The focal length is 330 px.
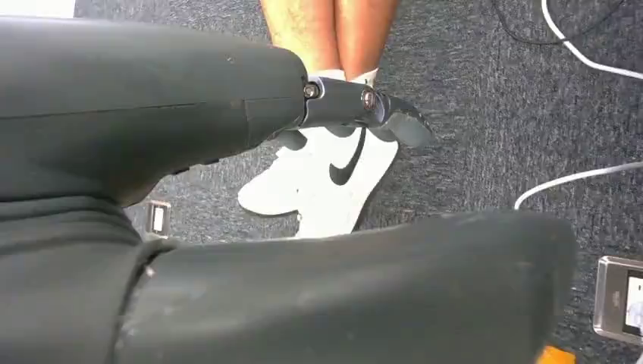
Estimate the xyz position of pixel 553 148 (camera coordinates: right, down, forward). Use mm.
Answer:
(322, -50, 451)

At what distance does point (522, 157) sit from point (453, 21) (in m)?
0.24

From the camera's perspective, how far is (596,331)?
411mm

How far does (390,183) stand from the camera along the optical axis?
1.818 ft

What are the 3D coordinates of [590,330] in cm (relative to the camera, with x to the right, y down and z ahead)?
(34.4, 18.6, 41.6)

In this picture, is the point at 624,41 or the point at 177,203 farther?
the point at 177,203

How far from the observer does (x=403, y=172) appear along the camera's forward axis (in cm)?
54.7

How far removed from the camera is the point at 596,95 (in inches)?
17.09

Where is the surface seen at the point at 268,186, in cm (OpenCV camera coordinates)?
(-7.6, 0.4, 48.1)

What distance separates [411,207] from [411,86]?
0.664 feet

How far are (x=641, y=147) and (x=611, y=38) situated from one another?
0.491 ft

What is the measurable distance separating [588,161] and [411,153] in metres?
0.23

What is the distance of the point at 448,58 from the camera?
1.724 ft

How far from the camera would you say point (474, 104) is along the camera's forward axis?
0.50 m

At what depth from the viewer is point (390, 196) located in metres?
0.55

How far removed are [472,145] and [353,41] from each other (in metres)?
0.24

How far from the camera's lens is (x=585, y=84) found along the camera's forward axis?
0.44 metres

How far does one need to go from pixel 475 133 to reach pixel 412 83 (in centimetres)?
13.2

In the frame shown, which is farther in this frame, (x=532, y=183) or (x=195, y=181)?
(x=195, y=181)

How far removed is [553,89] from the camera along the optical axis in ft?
1.50
